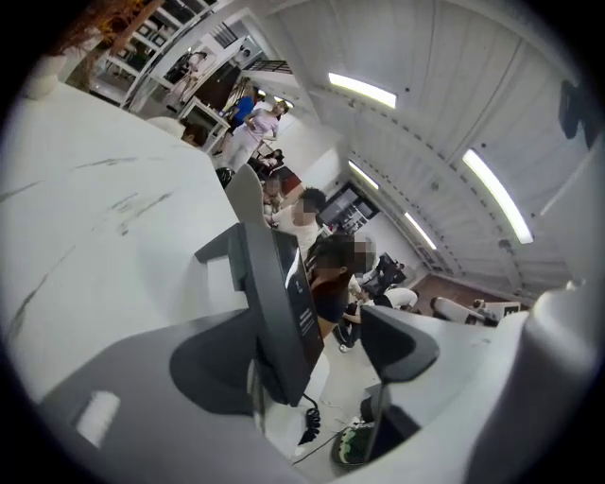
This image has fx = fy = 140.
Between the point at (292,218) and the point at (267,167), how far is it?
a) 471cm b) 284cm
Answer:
b
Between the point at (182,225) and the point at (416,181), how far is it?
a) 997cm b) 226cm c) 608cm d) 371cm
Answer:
d
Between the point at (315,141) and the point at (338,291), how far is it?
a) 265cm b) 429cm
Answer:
b
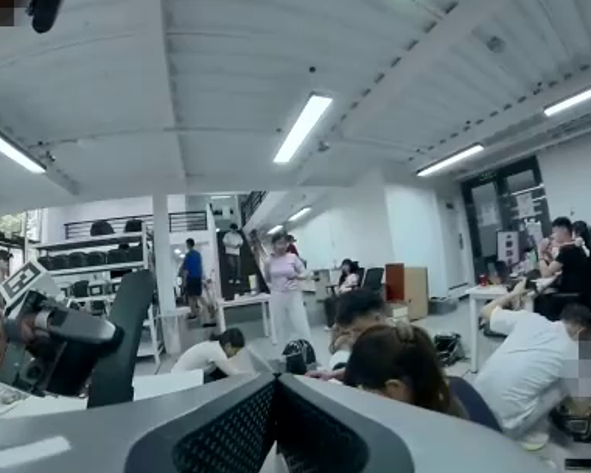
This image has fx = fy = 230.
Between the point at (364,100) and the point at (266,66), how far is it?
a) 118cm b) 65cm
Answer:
a
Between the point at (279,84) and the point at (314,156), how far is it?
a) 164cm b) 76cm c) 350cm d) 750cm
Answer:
a
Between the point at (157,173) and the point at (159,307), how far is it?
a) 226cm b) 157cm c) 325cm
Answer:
a
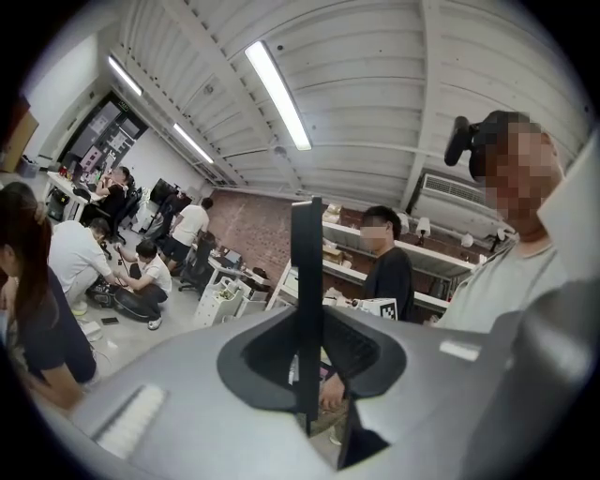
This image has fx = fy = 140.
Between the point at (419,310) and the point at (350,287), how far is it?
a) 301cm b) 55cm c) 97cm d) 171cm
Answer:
c
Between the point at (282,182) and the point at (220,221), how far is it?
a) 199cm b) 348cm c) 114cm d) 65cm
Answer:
a
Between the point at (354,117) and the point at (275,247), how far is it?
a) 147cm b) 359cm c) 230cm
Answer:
c
